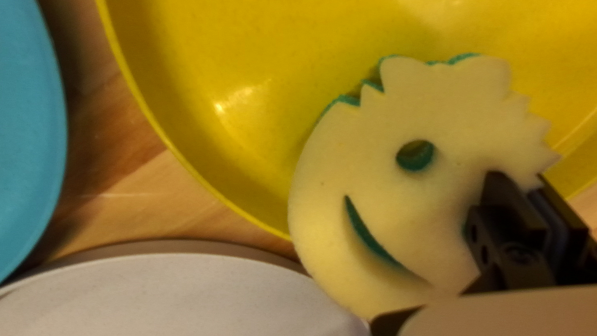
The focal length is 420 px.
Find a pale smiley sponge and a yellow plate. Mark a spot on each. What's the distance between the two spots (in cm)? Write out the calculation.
Pale smiley sponge: pixel (361, 259), depth ~ 16.1 cm
Yellow plate: pixel (239, 66), depth ~ 16.2 cm
Gap in the image plane ~ 8.9 cm
Depth gap = 16.2 - 16.1 = 0.1 cm
Distance = sqrt(gap in the image plane**2 + depth gap**2) = sqrt(8.9**2 + 0.1**2) = 8.9 cm
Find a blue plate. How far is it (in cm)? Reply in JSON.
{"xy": [19, 128], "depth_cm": 15.6}
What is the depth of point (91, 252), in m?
0.185
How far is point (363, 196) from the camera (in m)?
0.151
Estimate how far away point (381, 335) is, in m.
0.099
